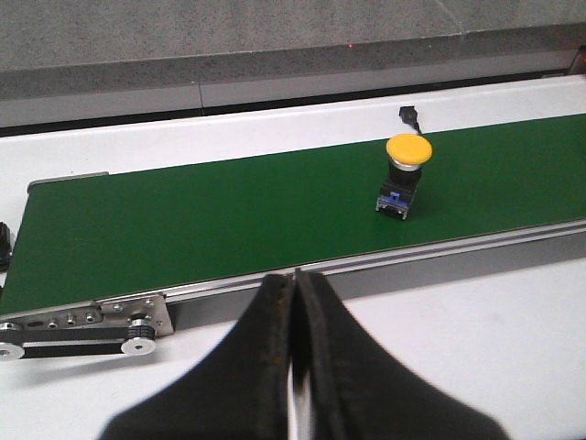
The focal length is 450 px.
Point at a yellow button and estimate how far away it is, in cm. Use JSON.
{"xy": [409, 148], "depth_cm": 37.9}
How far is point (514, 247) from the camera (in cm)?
49.1
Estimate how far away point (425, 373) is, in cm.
39.7
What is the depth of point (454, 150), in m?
0.49
